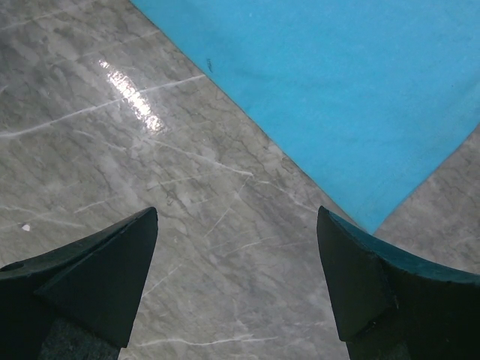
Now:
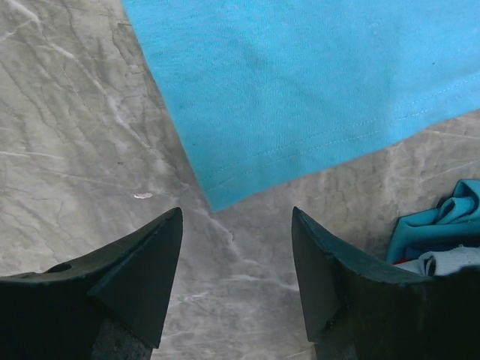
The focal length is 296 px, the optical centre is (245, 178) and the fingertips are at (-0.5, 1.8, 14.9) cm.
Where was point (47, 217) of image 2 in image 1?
[278, 277]
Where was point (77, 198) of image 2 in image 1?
[290, 258]
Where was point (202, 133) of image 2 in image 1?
[341, 189]
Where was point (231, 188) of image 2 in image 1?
[374, 215]
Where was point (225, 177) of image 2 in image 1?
[367, 209]
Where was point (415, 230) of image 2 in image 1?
out of view
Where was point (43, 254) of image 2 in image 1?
[281, 306]
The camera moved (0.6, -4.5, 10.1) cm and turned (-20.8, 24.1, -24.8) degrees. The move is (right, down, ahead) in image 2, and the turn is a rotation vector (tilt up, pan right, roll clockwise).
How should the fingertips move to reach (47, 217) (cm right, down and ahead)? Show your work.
In image 1: (278, 277)
Lens distortion: small
Without the rotation = (278, 277) rotated by (20.8, -24.1, 24.8) degrees = (132, 147)
Disparity in x = 132 - 47 = 85 px
Pixels from centre = 132 - 245 = -113 px
Depth = (focal length * move right - pixels from centre * move ahead) / disparity = (296 * 0.6 - (-113) * 10.1) / 85 = (177.6 - (-1141.3)) / 85 = 1318.9 / 85 = 15.5 cm
Right of the camera = (x - centre x) * depth / focal length = (47 - 245) * 15.5 / 296 = -10.4 cm
Down from the camera = (y - centre y) * depth / focal length = (217 - 178) * 15.5 / 296 = 2.0 cm
Offset = (right, down, depth) - fingertips = (-10.4, 2.0, 15.5) - (-0.5, 1.8, 14.9) = (-9.9, 0.2, 0.6) cm
Between the fingers? no
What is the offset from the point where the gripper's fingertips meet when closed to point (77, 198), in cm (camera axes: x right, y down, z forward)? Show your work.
In image 1: (290, 258)
Lens distortion: small
Without the rotation = (290, 258) rotated by (20.8, -24.1, 24.8) degrees = (151, 135)
Disparity in x = 151 - 77 = 74 px
Pixels from centre = 151 - 245 = -94 px
Depth = (focal length * move right - pixels from centre * move ahead) / disparity = (296 * 0.6 - (-94) * 10.1) / 74 = (177.6 - (-949.4)) / 74 = 1127 / 74 = 15.2 cm
Right of the camera = (x - centre x) * depth / focal length = (77 - 245) * 15.2 / 296 = -8.6 cm
Down from the camera = (y - centre y) * depth / focal length = (198 - 178) * 15.2 / 296 = 1.0 cm
Offset = (right, down, depth) - fingertips = (-8.6, 1.0, 15.2) - (-0.5, 1.8, 14.9) = (-8.1, -0.8, 0.3) cm
Between the fingers? no
